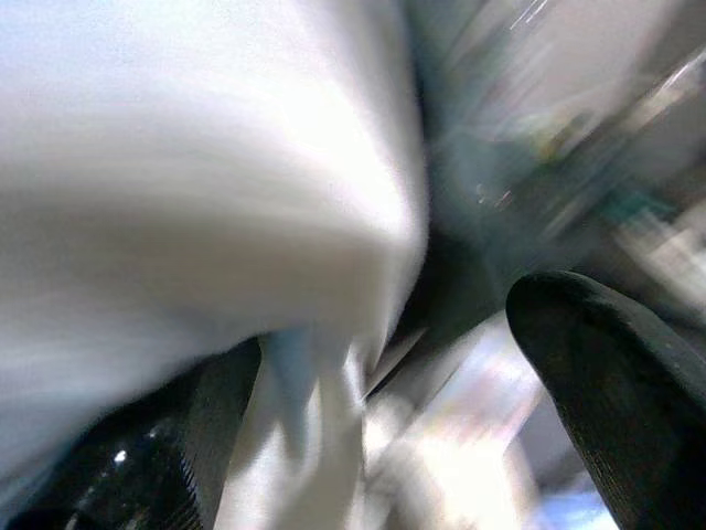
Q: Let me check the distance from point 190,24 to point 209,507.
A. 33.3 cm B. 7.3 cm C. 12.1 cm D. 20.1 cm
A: B
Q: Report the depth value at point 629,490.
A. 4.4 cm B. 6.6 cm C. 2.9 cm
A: B
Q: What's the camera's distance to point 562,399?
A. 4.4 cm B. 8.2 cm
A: B
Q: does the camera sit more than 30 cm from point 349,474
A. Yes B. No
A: B
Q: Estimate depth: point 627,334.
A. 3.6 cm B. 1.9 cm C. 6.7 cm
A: C
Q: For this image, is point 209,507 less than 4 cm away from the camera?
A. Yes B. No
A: B
